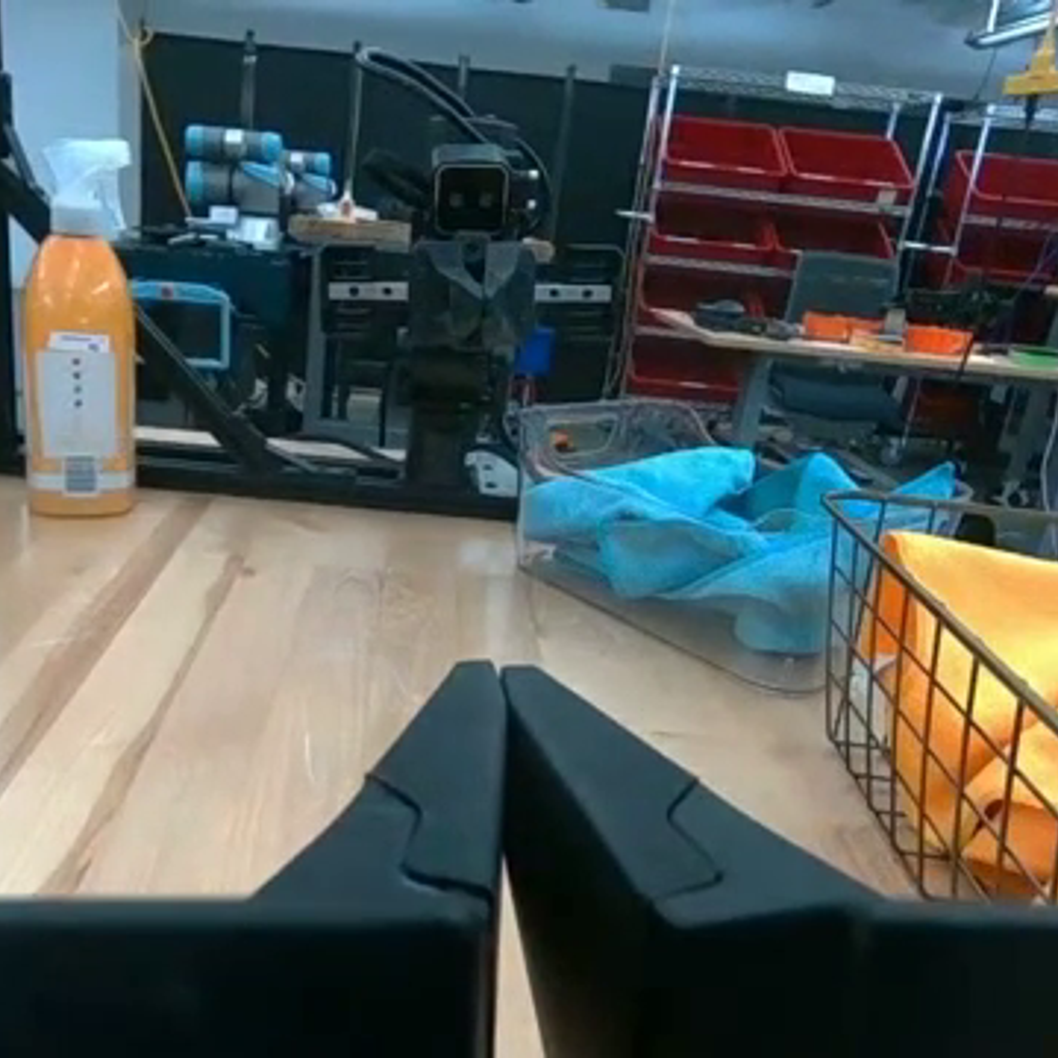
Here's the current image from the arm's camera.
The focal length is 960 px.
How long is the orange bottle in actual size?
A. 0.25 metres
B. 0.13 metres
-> A.
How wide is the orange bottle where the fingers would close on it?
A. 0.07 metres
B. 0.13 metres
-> A.
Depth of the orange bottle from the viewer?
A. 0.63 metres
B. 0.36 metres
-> A.
